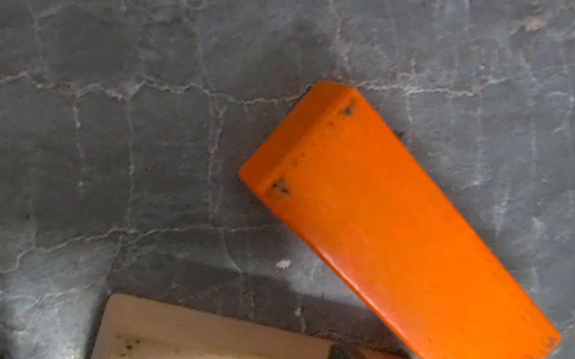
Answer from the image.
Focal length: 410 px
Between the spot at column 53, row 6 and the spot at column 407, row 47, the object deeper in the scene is the spot at column 407, row 47.
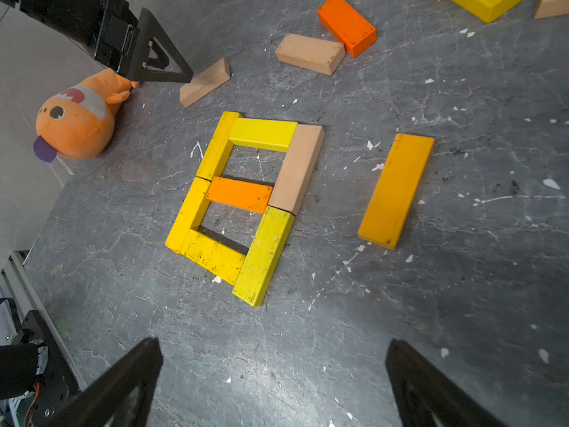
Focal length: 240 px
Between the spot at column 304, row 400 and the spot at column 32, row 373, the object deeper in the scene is the spot at column 32, row 373.
